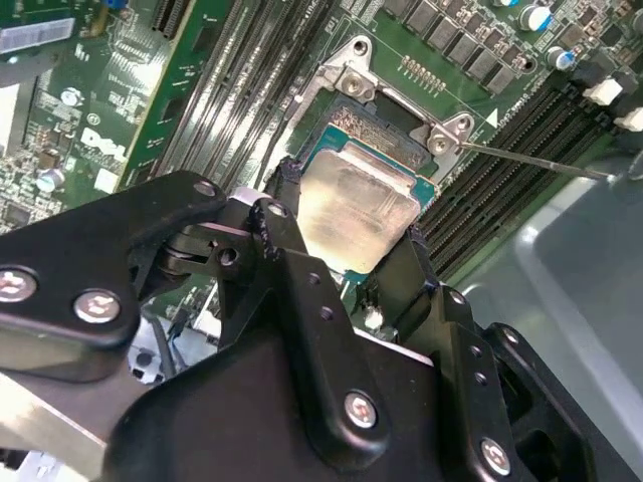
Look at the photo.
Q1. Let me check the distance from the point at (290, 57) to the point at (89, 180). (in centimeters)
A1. roughly 11.4 centimeters

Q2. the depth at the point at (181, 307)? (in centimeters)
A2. Roughly 24.0 centimeters from the viewpoint.

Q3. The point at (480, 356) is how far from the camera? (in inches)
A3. Estimated at 3.7 inches.

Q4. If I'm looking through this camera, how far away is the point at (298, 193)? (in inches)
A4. I'd say 5.2 inches.

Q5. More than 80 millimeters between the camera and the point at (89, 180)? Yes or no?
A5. yes

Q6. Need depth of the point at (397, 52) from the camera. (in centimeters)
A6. About 15.8 centimeters from the camera.

